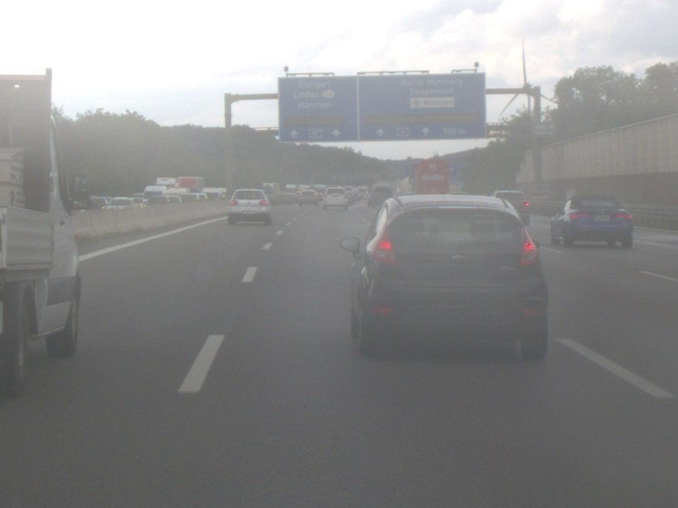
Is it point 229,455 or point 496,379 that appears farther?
point 496,379

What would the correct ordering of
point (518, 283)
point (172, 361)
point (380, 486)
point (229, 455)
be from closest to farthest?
point (380, 486)
point (229, 455)
point (518, 283)
point (172, 361)

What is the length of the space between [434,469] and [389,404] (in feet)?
11.0

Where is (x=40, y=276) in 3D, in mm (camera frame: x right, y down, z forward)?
(-2054, 153, 14365)

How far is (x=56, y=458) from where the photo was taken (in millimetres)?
11860

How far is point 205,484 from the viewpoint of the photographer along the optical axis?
10908mm

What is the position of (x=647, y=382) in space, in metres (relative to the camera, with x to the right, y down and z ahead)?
(2.48, 1.03, 17.02)

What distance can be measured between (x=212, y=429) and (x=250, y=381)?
3.24 meters

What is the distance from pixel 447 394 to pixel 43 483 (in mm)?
5773

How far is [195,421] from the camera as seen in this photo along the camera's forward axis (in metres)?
13.7

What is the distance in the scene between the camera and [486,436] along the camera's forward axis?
1309 cm

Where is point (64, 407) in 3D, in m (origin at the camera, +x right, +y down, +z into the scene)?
(-1.89, 1.05, 14.45)

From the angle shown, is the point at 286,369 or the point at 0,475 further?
the point at 286,369

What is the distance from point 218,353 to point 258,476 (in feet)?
27.2

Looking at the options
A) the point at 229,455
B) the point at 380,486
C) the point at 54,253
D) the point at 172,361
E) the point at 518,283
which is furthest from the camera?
the point at 172,361

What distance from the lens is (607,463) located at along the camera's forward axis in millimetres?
12120

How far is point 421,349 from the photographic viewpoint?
1692 centimetres

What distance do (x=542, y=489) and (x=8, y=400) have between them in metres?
4.04

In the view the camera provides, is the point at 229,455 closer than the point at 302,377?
Yes

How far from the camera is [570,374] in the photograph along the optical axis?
17027 millimetres

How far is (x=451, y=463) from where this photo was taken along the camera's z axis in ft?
39.1

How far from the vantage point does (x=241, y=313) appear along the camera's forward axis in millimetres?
25286

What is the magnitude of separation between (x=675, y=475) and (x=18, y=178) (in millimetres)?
5323
